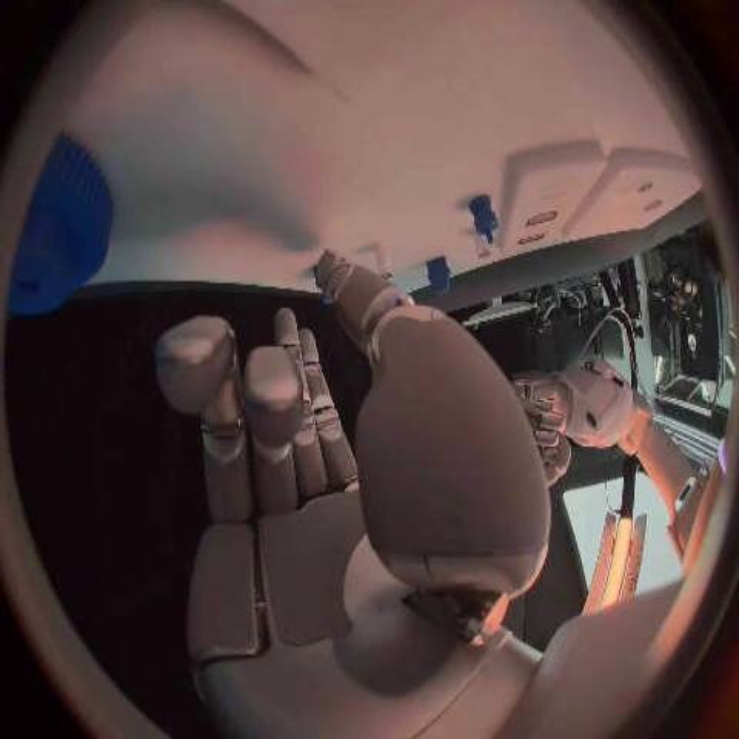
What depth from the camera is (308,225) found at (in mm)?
94

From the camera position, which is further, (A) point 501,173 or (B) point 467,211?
(B) point 467,211

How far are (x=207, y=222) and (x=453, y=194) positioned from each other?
4.73 inches

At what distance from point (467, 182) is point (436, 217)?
3.1cm

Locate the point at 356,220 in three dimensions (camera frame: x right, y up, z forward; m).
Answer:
(-0.004, 0.064, 0.101)

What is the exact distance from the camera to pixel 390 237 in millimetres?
126

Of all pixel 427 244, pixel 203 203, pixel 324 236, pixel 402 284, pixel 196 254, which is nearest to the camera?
pixel 203 203

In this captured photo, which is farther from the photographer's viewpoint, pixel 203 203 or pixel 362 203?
pixel 362 203

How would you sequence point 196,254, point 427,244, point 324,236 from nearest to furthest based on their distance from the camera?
point 196,254 < point 324,236 < point 427,244

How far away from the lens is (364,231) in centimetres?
11.2

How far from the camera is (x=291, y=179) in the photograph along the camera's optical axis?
63mm

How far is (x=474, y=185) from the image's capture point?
8.4 centimetres

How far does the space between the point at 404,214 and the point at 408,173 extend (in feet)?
0.101

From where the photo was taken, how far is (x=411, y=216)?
0.107 m

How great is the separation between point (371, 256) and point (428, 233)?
4.4 cm

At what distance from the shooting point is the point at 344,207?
0.088 meters

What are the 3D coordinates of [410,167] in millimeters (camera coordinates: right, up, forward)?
(20, 68, 70)

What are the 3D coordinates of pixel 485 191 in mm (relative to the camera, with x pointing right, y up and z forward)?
(69, 80, 88)

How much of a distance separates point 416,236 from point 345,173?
0.077 metres

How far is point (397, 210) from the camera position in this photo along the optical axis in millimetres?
99

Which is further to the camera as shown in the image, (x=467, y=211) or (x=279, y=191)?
(x=467, y=211)

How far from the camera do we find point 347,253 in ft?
0.433

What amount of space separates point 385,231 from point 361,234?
0.016 meters
